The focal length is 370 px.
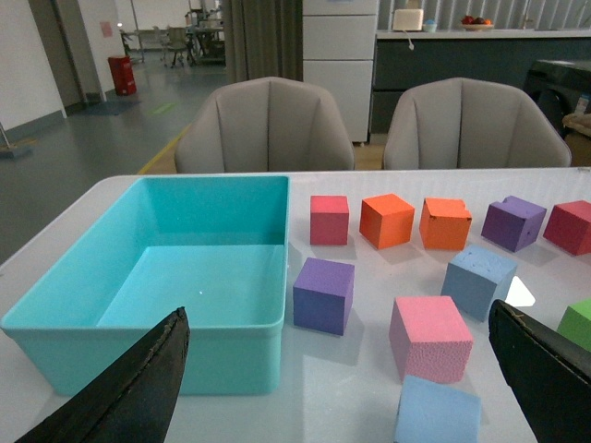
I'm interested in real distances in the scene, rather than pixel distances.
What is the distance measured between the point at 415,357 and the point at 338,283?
10.7cm

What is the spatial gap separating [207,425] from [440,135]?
37.75 inches

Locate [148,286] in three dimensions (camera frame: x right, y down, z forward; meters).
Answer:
(-0.200, 0.081, 0.500)

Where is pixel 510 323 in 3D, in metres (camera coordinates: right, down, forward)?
(0.054, 0.024, 0.091)

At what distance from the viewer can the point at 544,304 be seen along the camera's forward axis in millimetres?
463

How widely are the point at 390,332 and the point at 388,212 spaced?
0.651 feet

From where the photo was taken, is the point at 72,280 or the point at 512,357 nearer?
the point at 512,357

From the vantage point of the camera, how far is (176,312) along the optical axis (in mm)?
96

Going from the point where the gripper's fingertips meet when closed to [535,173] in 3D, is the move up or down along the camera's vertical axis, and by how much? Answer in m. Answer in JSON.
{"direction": "up", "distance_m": 0.144}

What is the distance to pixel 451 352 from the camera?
339mm

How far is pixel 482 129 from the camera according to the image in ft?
3.348

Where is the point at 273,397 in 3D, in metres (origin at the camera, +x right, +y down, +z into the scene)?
(-0.021, 0.165, 0.355)

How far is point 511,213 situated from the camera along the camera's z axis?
1.784 feet

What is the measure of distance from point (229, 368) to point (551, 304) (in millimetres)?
408

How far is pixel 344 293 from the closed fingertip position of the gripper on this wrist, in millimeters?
297

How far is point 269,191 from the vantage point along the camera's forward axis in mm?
575

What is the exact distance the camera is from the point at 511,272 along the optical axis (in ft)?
1.400

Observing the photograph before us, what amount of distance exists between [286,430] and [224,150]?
839mm

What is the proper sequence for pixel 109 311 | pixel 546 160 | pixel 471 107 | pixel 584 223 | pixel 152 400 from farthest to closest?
pixel 471 107
pixel 546 160
pixel 584 223
pixel 109 311
pixel 152 400

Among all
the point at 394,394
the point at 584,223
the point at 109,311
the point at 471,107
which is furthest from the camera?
the point at 471,107

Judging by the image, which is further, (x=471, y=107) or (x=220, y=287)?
(x=471, y=107)

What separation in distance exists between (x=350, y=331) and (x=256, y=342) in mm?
159

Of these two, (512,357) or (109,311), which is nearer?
(512,357)

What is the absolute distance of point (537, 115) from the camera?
978 mm

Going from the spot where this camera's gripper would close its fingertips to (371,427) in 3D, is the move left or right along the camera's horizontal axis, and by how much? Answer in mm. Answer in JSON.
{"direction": "right", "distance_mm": 60}

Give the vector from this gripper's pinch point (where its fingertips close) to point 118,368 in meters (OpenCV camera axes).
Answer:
(-0.045, 0.008, -0.026)

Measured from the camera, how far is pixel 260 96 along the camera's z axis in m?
1.037
